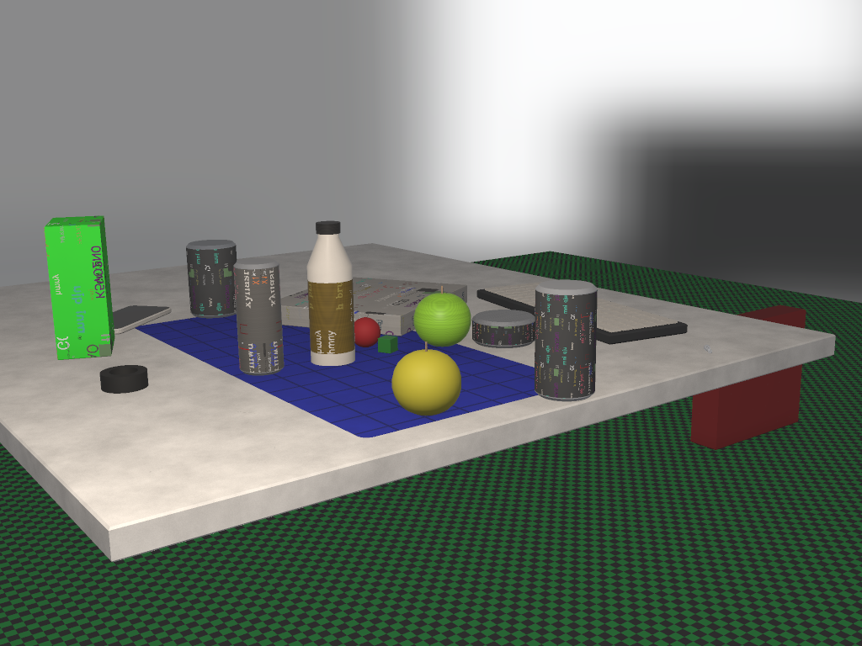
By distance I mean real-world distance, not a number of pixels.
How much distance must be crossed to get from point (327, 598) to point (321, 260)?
138.0 cm

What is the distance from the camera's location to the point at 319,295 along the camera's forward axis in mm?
1193

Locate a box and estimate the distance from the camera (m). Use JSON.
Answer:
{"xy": [80, 287], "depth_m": 1.246}

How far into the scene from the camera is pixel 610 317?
4.508 feet

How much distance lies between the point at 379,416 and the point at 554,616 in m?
1.406

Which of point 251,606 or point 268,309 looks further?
point 251,606

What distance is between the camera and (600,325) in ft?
4.348

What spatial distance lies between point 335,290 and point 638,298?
597 millimetres

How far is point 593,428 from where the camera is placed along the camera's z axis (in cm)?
351.3

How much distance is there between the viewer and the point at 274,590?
7.842 ft

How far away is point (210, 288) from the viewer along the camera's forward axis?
4.829 feet

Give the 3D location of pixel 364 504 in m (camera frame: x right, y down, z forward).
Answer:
(-0.194, 0.532, 2.890)

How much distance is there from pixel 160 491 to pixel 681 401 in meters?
3.206

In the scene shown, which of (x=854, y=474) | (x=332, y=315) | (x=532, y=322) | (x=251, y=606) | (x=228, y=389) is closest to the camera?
(x=228, y=389)

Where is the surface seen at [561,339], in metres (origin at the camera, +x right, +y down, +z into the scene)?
(0.138, 0.017, 1.038)

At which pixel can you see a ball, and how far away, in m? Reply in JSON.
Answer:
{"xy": [366, 332], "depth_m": 1.276}

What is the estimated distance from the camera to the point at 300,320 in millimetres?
1418

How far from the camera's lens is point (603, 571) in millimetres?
2461

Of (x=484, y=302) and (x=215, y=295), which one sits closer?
(x=215, y=295)
